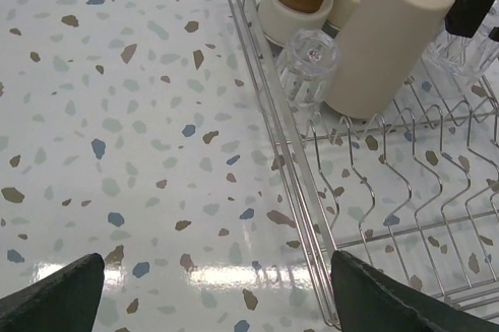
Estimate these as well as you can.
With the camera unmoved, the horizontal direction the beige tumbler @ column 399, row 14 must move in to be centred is left.
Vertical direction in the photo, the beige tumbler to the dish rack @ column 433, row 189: down.
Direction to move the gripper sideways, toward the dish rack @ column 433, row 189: right.
